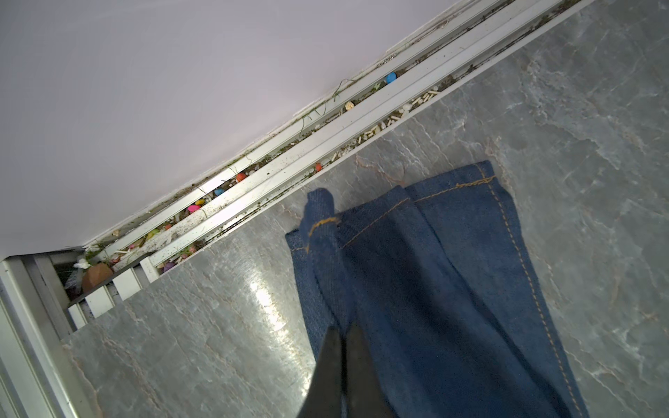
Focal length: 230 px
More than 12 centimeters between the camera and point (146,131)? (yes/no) Yes
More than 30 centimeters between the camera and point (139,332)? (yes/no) No
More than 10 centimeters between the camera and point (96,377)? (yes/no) Yes
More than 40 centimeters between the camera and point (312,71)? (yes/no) No
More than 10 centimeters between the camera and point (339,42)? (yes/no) Yes
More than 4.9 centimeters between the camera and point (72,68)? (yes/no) Yes
